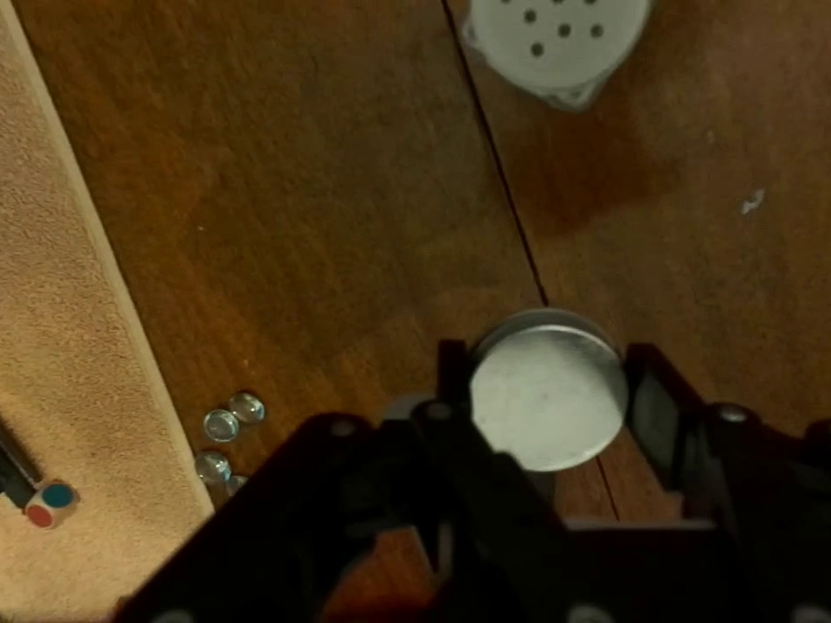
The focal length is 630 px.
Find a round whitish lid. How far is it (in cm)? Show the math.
Position in the image: (551, 41)
Edge pixels: (474, 44), (633, 44)
Span in the image = 633 - 474 = 159 px
Actual span ≈ 3.6 cm
Distance = focal length * actual span / span in the image = 630 * 3.6 / 159 = 14.3 cm
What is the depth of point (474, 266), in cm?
28.2
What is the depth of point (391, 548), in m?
0.35
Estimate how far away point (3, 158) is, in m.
0.30
